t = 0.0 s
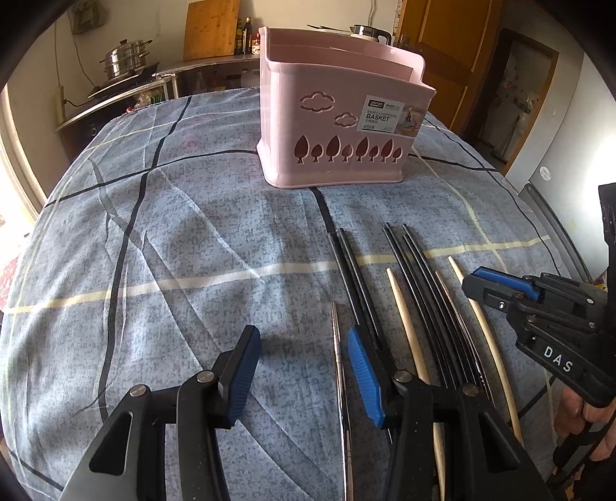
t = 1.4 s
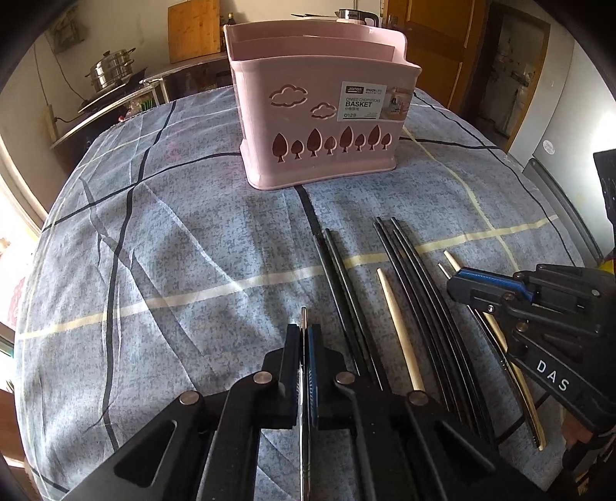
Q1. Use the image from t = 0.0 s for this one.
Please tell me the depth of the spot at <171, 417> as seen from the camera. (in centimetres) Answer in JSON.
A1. {"answer_cm": 6.0}

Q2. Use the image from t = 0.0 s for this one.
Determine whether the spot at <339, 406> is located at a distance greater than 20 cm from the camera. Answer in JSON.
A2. {"answer": false}

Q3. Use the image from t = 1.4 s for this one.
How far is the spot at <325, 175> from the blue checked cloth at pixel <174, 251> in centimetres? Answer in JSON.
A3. {"answer_cm": 13.7}

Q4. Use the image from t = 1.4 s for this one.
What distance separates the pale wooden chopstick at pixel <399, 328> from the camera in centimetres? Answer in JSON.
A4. {"answer_cm": 12.8}

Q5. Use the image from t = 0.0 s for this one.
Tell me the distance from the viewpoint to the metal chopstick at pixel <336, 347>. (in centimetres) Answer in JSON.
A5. {"answer_cm": 12.7}

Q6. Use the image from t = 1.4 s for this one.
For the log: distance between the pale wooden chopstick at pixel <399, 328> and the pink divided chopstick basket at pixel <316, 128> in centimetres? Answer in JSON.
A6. {"answer_cm": 15.2}

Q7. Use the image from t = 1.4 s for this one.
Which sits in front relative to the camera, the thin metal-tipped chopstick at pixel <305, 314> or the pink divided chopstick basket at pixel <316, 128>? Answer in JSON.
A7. {"answer": "thin metal-tipped chopstick"}

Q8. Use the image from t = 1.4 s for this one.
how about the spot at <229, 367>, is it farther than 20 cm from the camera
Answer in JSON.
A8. {"answer": false}

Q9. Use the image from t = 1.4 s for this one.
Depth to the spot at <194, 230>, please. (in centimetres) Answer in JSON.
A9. {"answer_cm": 16.2}

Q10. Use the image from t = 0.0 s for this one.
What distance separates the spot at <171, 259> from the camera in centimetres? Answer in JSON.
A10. {"answer_cm": 14.4}

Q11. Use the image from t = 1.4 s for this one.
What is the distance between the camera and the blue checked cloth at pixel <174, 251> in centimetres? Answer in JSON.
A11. {"answer_cm": 15.3}

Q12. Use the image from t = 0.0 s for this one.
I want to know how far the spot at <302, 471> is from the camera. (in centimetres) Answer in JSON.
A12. {"answer_cm": 8.7}

